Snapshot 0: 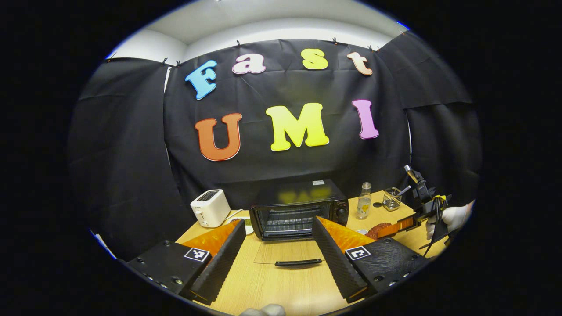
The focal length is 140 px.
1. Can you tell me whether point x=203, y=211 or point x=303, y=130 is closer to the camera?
point x=203, y=211
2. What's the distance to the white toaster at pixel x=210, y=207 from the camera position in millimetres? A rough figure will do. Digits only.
532
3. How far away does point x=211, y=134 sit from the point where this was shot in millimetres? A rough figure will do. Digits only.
739
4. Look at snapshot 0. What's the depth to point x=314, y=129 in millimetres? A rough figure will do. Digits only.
744
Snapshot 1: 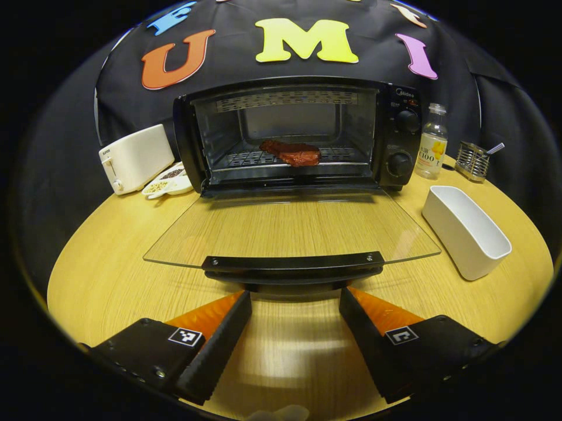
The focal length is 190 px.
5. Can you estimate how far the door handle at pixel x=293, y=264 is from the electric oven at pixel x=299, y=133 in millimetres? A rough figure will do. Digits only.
393
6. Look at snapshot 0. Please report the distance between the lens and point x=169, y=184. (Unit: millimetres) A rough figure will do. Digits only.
655
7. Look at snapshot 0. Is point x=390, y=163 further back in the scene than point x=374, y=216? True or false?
True
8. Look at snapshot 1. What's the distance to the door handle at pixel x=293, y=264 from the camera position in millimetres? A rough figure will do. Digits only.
120
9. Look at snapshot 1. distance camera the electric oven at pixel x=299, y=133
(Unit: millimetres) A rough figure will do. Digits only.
419
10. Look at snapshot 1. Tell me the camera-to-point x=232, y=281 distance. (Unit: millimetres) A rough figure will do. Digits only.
127
